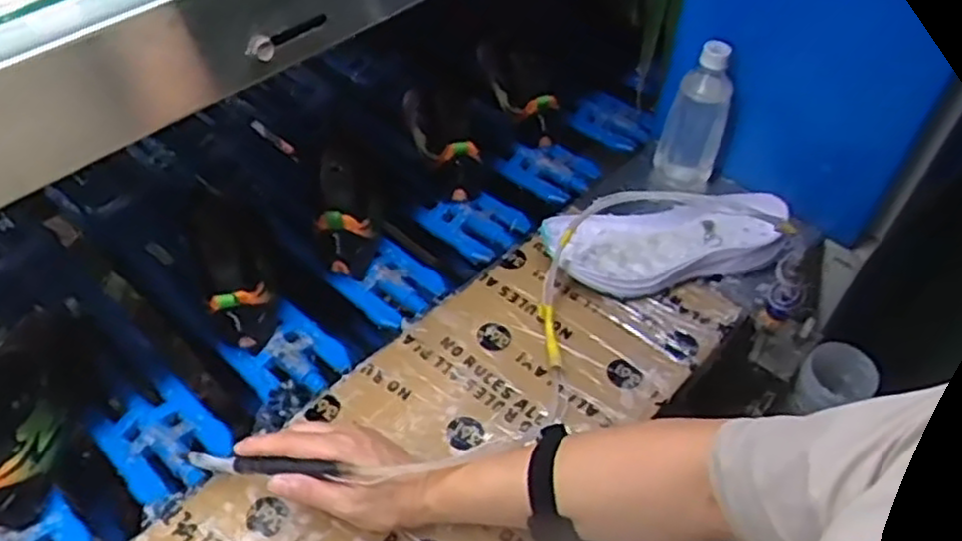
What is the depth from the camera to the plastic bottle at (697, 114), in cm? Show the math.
Edge pixels: (722, 41), (675, 188)
Actual size parallel to the image plane ≈ 17.6 cm
Apparent size = √((722 − 675)² + (188 − 41)²) = 154 px
Focal length ≈ 740 px
Depth = focal length × actual size ÷ apparent size = 740 × 17.6 ÷ 154 = 84.6 cm
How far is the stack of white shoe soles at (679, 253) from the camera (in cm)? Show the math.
Edge pixels: (544, 248), (790, 213)
Actual size parallel to the image plane ≈ 26.6 cm
Apparent size = √((790 − 544)² + (248 − 213)²) = 248 px
Depth = focal length × actual size ÷ apparent size = 740 × 26.6 ÷ 248 = 79.4 cm
